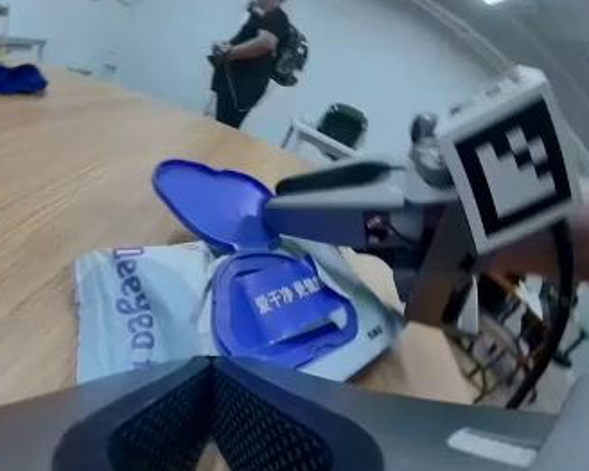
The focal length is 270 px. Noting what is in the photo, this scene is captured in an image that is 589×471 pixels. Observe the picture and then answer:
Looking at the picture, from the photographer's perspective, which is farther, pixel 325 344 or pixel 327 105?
pixel 327 105

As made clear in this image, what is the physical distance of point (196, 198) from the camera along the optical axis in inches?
6.73

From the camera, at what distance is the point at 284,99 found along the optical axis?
3.554 m

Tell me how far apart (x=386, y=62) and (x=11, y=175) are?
170.86 inches

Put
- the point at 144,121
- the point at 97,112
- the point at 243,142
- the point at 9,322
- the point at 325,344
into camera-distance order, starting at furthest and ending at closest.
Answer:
the point at 243,142 → the point at 144,121 → the point at 97,112 → the point at 325,344 → the point at 9,322

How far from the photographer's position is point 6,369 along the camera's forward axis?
0.195ft

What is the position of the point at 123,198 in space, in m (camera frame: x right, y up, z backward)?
(-0.136, 0.030, -0.186)

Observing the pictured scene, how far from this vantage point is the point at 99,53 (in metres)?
2.571

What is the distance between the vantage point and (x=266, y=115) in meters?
3.623

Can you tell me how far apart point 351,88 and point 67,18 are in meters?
3.695

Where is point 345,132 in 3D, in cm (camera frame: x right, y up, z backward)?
(35.5, 66.9, -176.9)

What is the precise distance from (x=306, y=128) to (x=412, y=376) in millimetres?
1609

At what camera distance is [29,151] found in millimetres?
164

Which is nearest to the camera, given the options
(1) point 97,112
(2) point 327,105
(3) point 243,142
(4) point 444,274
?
(4) point 444,274

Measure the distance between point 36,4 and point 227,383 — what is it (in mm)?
3492

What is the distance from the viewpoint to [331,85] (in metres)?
3.536

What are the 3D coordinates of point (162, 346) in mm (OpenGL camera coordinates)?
(-57, -52, -108)

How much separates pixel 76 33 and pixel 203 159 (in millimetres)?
3660

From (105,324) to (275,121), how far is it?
3.939m

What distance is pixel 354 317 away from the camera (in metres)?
0.172

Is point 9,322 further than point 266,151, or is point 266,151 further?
point 266,151

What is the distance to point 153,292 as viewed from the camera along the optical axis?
0.347 ft

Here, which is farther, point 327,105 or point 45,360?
point 327,105
